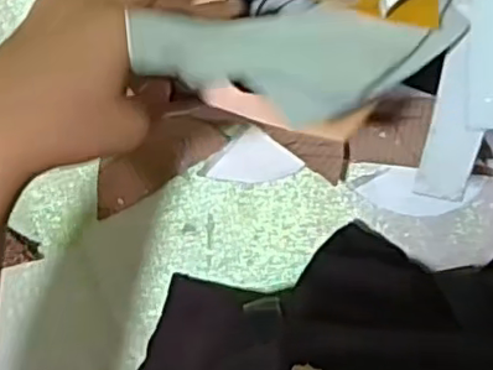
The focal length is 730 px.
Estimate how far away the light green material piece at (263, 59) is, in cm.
34.0
